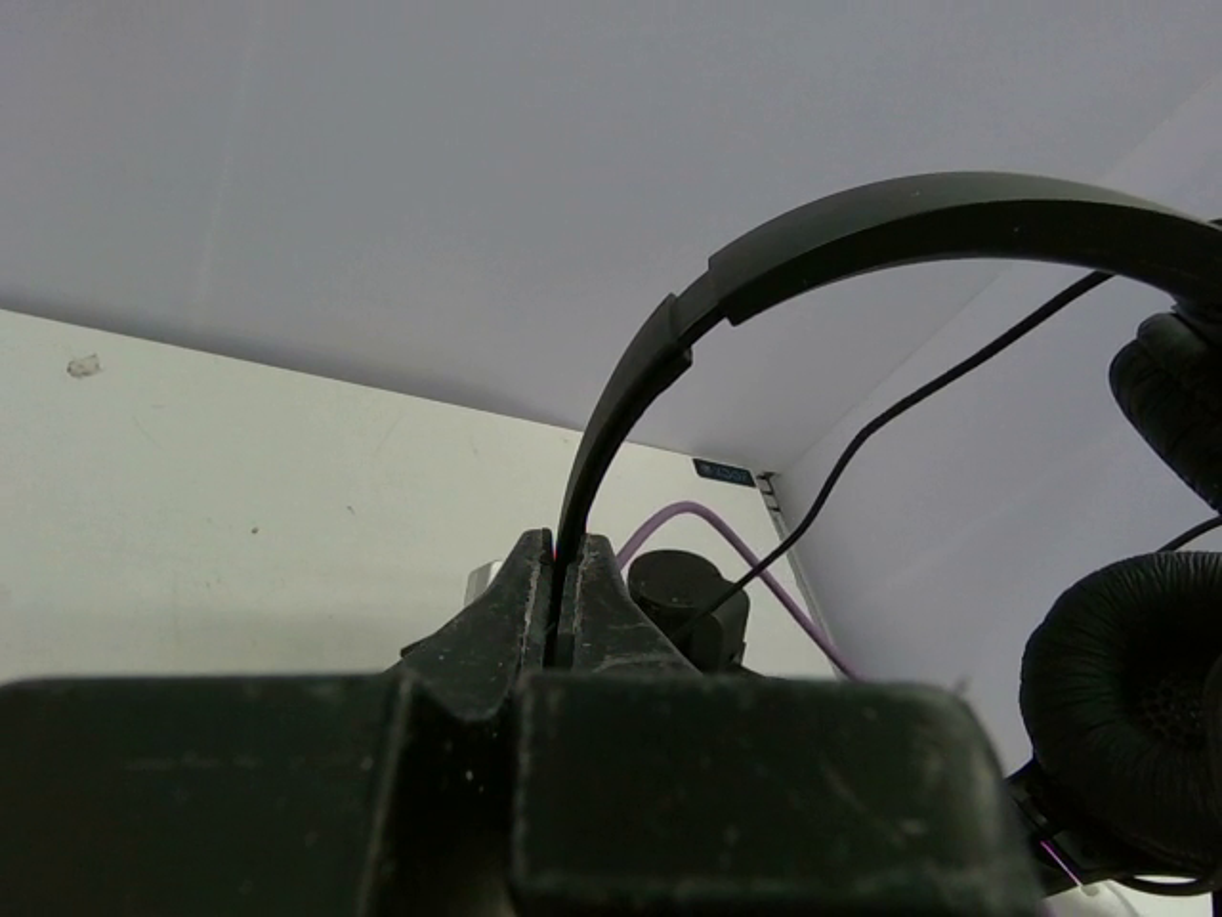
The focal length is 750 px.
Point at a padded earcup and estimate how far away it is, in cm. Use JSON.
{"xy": [1127, 648], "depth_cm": 16.8}
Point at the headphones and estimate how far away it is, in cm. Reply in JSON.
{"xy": [1117, 791], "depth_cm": 16.0}
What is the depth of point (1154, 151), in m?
0.766
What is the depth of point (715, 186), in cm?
73.4
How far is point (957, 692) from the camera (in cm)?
86.1
